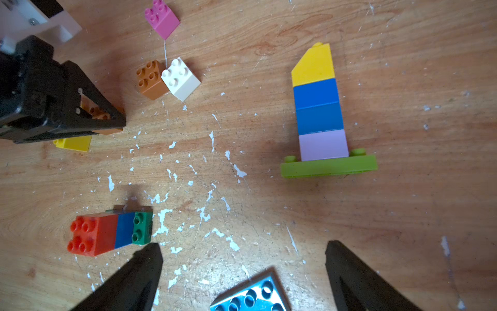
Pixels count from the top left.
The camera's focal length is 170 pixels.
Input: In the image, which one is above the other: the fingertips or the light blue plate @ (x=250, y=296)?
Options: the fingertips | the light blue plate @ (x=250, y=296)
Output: the fingertips
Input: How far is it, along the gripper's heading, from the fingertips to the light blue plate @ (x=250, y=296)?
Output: 0.6 inches.
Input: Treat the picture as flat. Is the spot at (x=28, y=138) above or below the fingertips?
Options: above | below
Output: above
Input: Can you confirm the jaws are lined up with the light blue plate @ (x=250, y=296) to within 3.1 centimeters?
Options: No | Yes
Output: No
